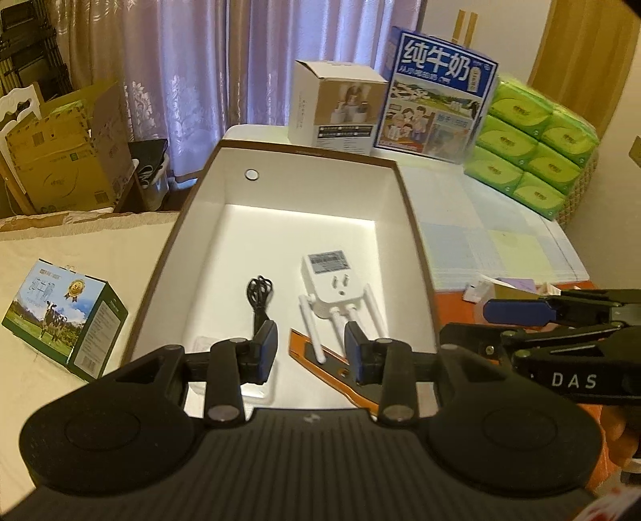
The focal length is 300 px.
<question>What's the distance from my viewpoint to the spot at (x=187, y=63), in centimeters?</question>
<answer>115.1</answer>
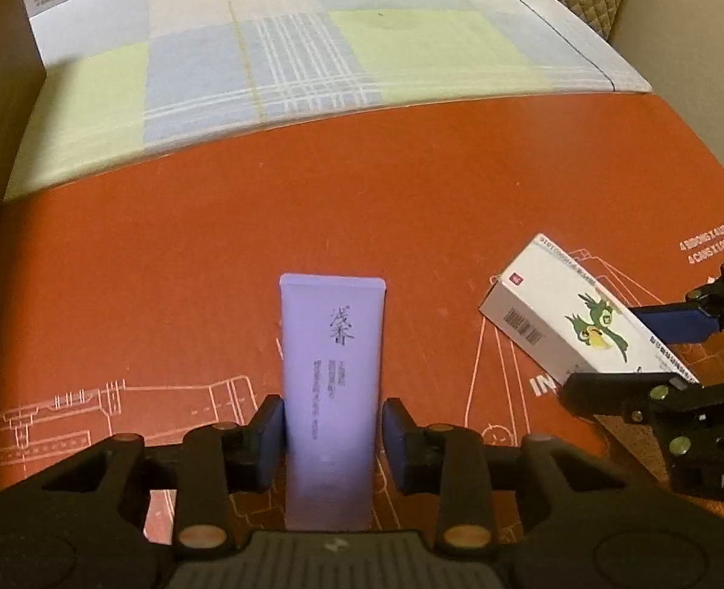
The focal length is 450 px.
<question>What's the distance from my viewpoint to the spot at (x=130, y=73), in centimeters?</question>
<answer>26.4</answer>
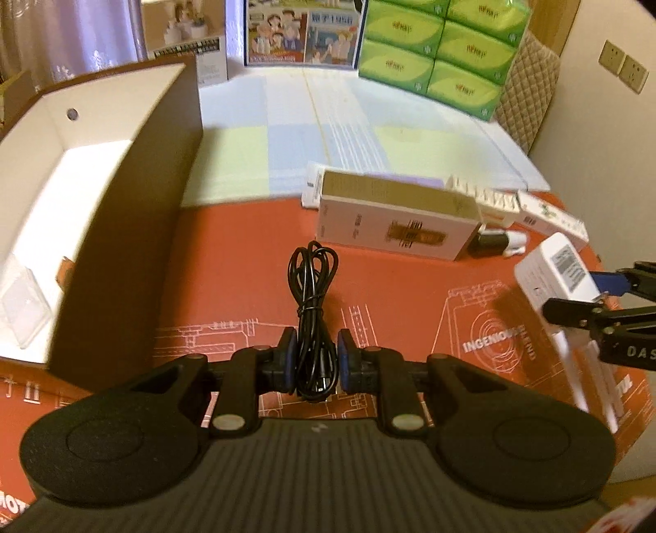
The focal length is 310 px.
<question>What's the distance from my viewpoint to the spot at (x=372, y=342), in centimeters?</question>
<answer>23.1</answer>
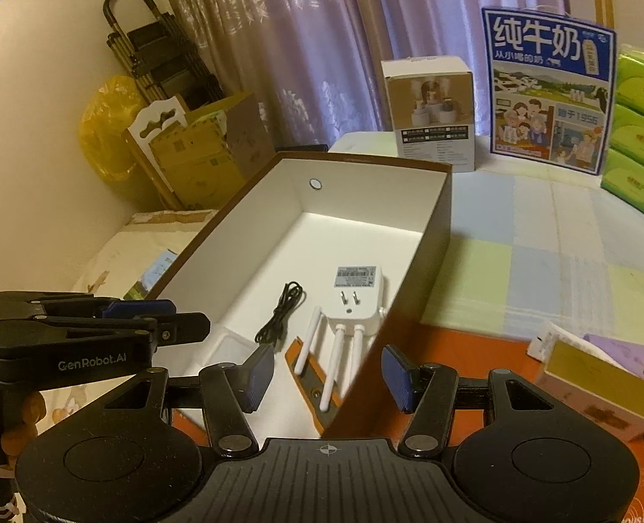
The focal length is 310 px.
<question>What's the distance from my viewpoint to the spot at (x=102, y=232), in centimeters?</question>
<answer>131.6</answer>
